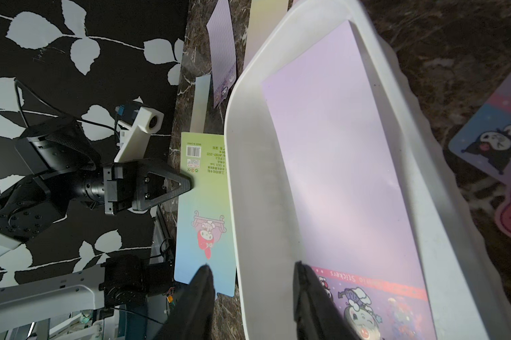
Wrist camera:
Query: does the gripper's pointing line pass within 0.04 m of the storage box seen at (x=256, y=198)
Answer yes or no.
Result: No
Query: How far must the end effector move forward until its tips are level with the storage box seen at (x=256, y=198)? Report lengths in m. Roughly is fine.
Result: 0.11 m
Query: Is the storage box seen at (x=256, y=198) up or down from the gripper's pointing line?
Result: Down
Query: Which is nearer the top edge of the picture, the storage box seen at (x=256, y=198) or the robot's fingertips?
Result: The storage box seen at (x=256, y=198)
